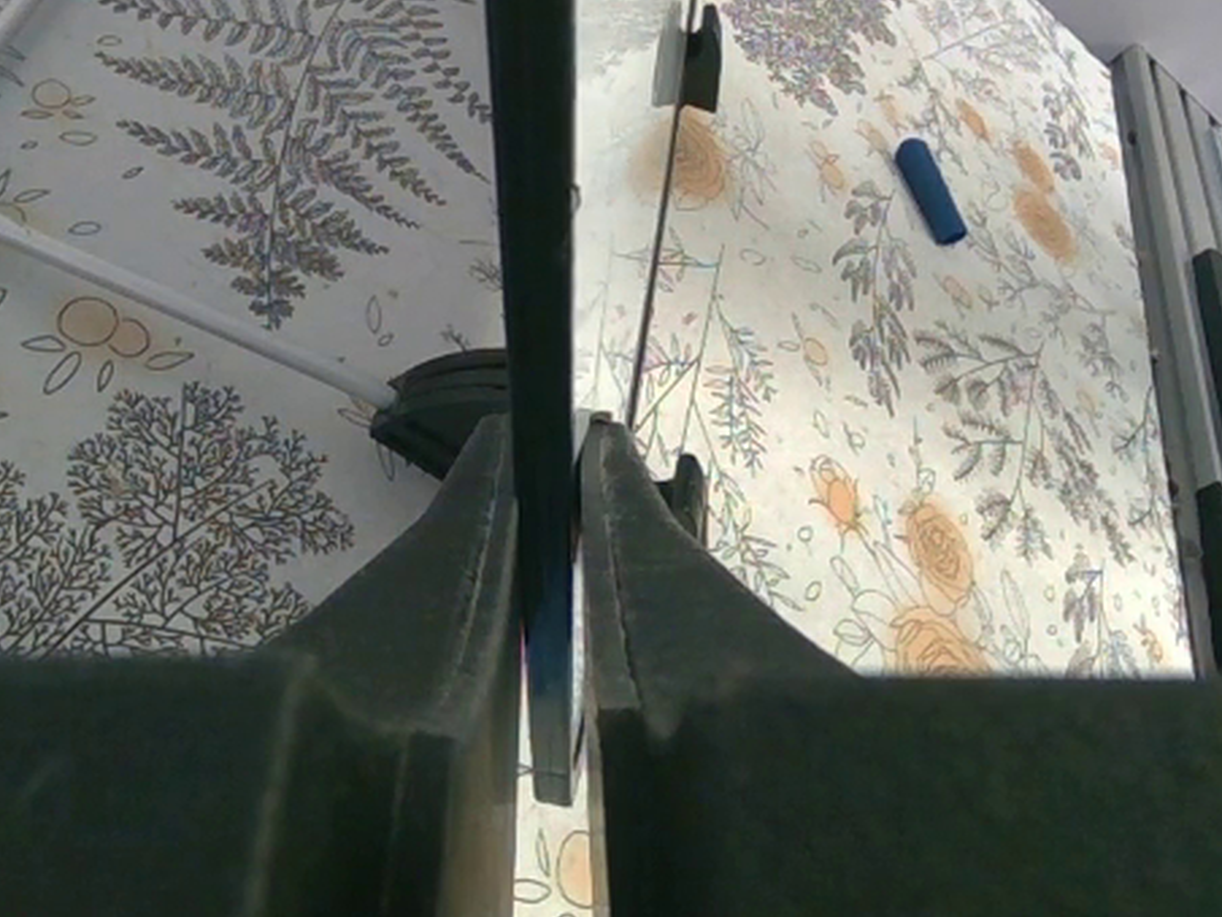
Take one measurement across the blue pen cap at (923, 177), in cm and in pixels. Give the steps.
Physical size ≈ 4.5 cm
Edge pixels: (905, 141), (956, 243)
Apparent size = √((956 - 905)² + (243 - 141)²) = 114 px
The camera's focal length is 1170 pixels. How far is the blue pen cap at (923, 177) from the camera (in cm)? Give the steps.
Distance from the camera = focal length · physical size / apparent size = 1170 · 4.5 / 114 = 46.2 cm
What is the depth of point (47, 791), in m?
0.03
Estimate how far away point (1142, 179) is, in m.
0.62
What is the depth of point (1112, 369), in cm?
46.0
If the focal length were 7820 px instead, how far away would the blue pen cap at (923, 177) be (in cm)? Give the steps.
Distance from the camera = focal length · physical size / apparent size = 7820 · 4.5 / 114 = 308.7 cm
